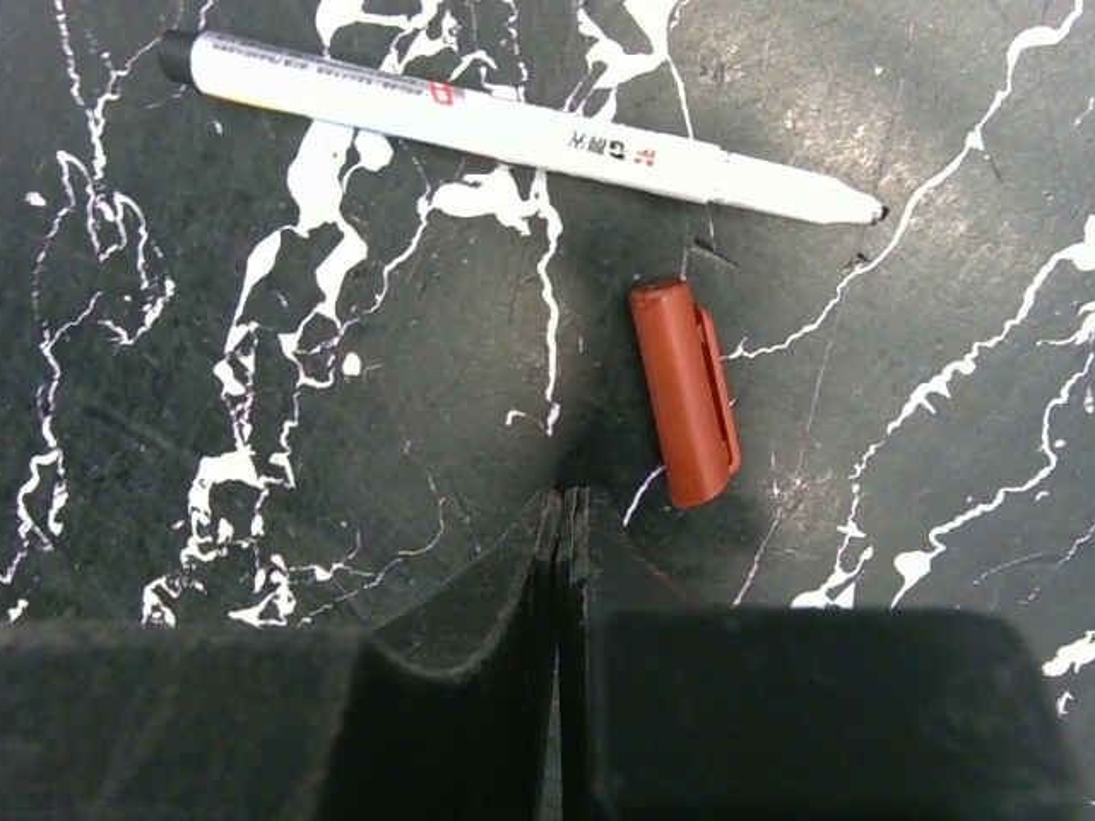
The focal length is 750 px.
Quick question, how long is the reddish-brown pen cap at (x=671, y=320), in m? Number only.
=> 0.042
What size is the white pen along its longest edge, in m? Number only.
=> 0.134
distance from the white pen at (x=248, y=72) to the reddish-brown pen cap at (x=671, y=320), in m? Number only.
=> 0.086
